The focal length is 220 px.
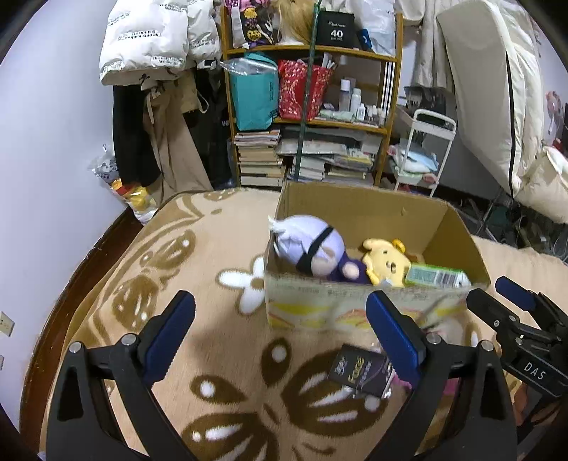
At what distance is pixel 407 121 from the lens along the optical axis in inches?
25.19

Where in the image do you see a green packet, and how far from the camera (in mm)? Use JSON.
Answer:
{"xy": [434, 276], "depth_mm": 193}

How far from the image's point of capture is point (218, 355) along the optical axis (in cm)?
21.3

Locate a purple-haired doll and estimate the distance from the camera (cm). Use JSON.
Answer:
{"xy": [312, 248], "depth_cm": 17.2}

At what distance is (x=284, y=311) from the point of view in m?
0.205

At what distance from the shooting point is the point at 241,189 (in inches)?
18.90

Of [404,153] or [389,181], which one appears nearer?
[404,153]

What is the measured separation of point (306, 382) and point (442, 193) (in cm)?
143.6

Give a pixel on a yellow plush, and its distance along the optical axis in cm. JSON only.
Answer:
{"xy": [385, 264], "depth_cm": 25.9}

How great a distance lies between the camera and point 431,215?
0.262m

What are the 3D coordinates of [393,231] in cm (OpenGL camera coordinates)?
(16.6, 0.0, -29.2)

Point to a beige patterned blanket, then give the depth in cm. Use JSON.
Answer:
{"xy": [198, 255], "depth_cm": 32.4}

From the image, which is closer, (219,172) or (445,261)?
(445,261)

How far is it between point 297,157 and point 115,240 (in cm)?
101.8

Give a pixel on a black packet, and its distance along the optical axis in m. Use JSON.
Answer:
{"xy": [362, 370], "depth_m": 0.174}

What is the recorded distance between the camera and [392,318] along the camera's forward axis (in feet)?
0.267

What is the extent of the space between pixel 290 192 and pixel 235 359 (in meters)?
0.213

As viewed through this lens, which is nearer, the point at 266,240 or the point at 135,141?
the point at 266,240

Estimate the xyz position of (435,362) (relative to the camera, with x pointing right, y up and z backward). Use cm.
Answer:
(5.3, -4.5, -5.1)

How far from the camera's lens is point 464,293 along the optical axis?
0.154 metres

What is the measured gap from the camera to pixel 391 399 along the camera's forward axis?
0.168 m

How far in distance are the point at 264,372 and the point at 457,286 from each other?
0.731 ft
